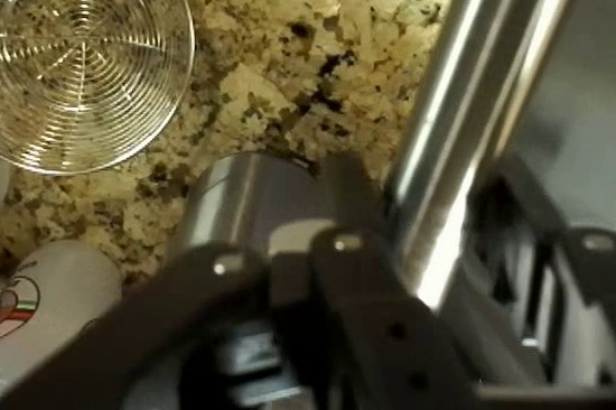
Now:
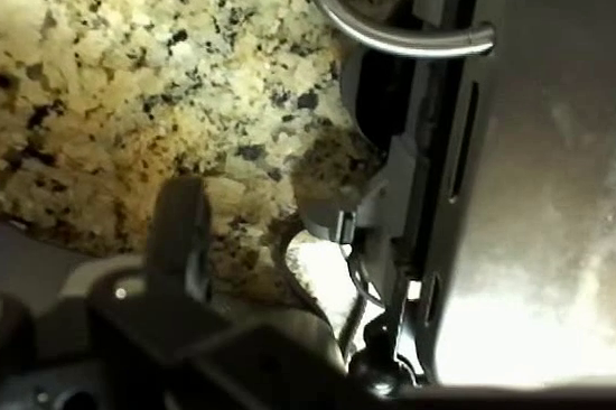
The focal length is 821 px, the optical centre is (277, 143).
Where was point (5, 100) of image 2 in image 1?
[300, 48]
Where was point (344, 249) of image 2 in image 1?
hidden
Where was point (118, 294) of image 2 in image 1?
on the gripper
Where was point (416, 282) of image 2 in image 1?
out of view
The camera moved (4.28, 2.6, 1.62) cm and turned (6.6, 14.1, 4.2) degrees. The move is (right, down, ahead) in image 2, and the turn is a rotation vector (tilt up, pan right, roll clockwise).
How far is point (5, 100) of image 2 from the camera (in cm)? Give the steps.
Same point in image 1: (300, 48)
Lens distortion: small
Without the rotation = (300, 48) rotated by (-6.6, -14.1, -4.2) degrees = (92, 148)
Shift in x = 92 - 5 = 87 px
Pixels from centre = 92 - 277 = -185 px
Depth = (focal length * move right - pixels from centre * move ahead) / shift = (821 * 4.28 - (-185) * 1.62) / 87 = (3513.88 - (-299.7)) / 87 = 3813.58 / 87 = 43.8 cm
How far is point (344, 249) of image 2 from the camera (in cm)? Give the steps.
Same point in image 1: hidden, so can't triangulate
Estimated depth ≈ 46.6 cm
